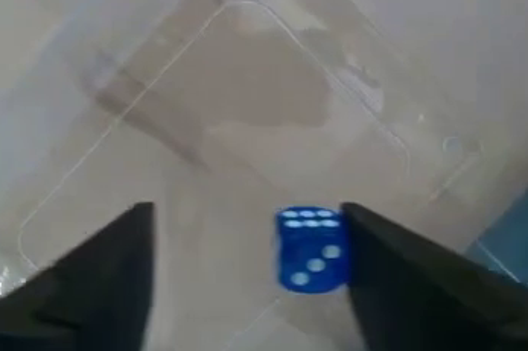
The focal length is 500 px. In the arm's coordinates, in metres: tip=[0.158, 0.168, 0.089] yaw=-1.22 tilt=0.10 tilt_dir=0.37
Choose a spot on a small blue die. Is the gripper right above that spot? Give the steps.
Small blue die: at (315, 269)
Where the gripper would land: (232, 122)
Error right in the picture ≈ 0.012 m
Error up in the picture ≈ -0.003 m
Picture right, in the arm's axes = (cos(yaw), sin(yaw)) = (cos(-1.22), sin(-1.22)) = (0.344, -0.939)
Picture up, in the arm's axes = (-sin(yaw), cos(yaw)) = (0.939, 0.344)
Move = error right × picture right + error up × picture up = 0.012 × (0.344, -0.939) + (-0.003) × (0.939, 0.344) = (0.001, -0.012) m
Target = tip + move = (0.158, 0.168) + (0.001, -0.012) = (0.159, 0.156) m
Length of the move = √(0.001² + (-0.012)²) = 0.012 m
Lined up (within 0.02 m)? 0.012 < 0.02, so yes
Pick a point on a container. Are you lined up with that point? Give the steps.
Container: at (227, 44)
Where the gripper would land: (232, 122)
Error right in the picture ≈ -0.002 m
Error up in the picture ≈ 0.033 m
Picture right, in the arm's axes = (cos(yaw), sin(yaw)) = (cos(-1.22), sin(-1.22)) = (0.344, -0.939)
Picture up, in the arm's axes = (-sin(yaw), cos(yaw)) = (0.939, 0.344)
Move = error right × picture right + error up × picture up = -0.002 × (0.344, -0.939) + 0.033 × (0.939, 0.344) = (0.030, 0.013) m
Target = tip + move = (0.158, 0.168) + (0.030, 0.013) = (0.188, 0.181) m
Length of the move = √(0.030² + 0.013²) = 0.033 m
Lined up (within 0.02 m)? 0.033 ≥ 0.02, so no
